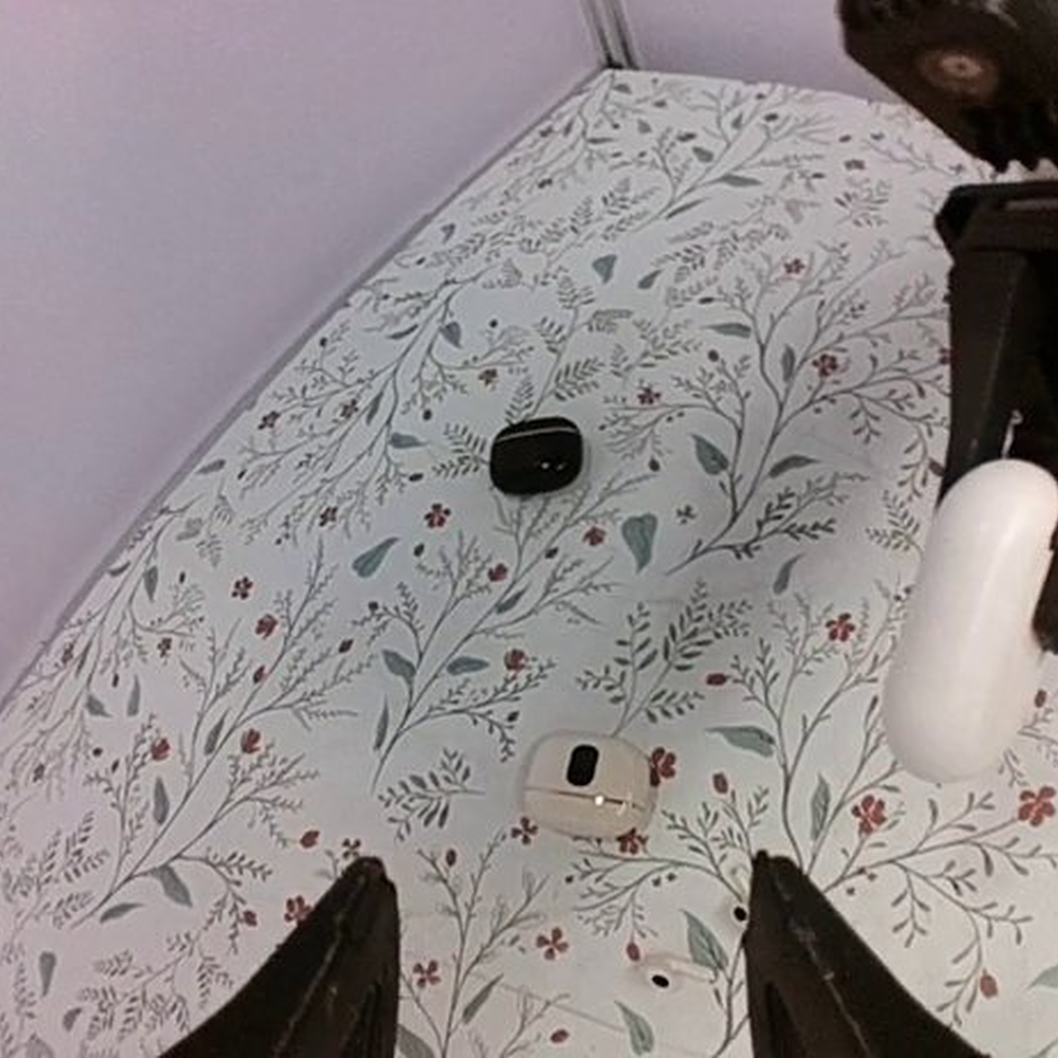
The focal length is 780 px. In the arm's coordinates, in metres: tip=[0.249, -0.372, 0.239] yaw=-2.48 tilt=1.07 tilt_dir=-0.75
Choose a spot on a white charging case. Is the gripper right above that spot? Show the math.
White charging case: pixel (585, 782)
Going straight down, the gripper lands at: (736, 940)
Offset right in the picture ~ -0.057 m
Offset up in the picture ~ 0.070 m
Picture right, in the arm's axes = (cos(yaw), sin(yaw)) = (cos(-2.48), sin(-2.48)) = (-0.789, -0.614)
Picture up, in the arm's axes = (-sin(yaw), cos(yaw)) = (0.614, -0.789)
Move = offset right * picture right + offset up * picture up = -0.057 * (-0.789, -0.614) + 0.070 * (0.614, -0.789) = (0.088, -0.020) m
New position = tip + move = (0.249, -0.372) + (0.088, -0.020) = (0.337, -0.392) m
Distance to move = sqrt(0.088**2 + (-0.020)**2) = 0.090 m
Lined up (within 0.02 m)? 0.090 >= 0.02, so no
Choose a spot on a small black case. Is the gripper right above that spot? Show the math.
Small black case: pixel (534, 452)
Going straight down, the gripper lands at: (736, 940)
Offset right in the picture ~ -0.084 m
Offset up in the picture ~ 0.253 m
Picture right, in the arm's axes = (cos(yaw), sin(yaw)) = (cos(-2.48), sin(-2.48)) = (-0.789, -0.614)
Picture up, in the arm's axes = (-sin(yaw), cos(yaw)) = (0.614, -0.789)
Move = offset right * picture right + offset up * picture up = -0.084 * (-0.789, -0.614) + 0.253 * (0.614, -0.789) = (0.222, -0.148) m
New position = tip + move = (0.249, -0.372) + (0.222, -0.148) = (0.471, -0.520) m
Distance to move = sqrt(0.222**2 + (-0.148)**2) = 0.267 m
Lined up (within 0.02 m)? 0.267 >= 0.02, so no
